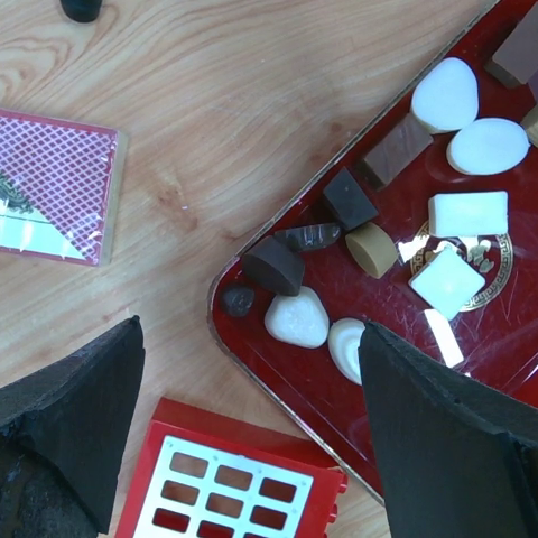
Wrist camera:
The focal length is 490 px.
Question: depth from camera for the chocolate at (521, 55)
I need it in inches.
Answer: Around 9.1 inches.

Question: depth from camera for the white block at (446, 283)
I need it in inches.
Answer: Around 9.3 inches.

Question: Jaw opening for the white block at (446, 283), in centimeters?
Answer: It's about 2.8 centimeters across.

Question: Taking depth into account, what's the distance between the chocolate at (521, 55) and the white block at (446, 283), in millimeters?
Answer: It comes to 115 millimeters.

